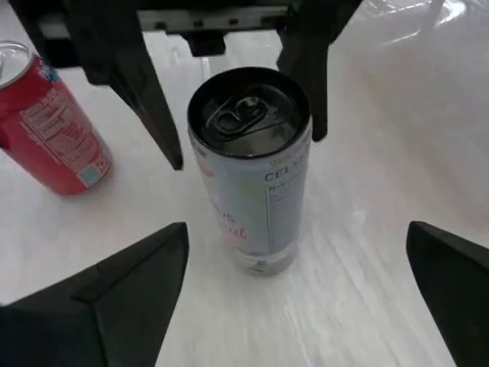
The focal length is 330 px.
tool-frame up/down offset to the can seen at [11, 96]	33 millimeters up
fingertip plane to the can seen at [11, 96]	125 millimeters
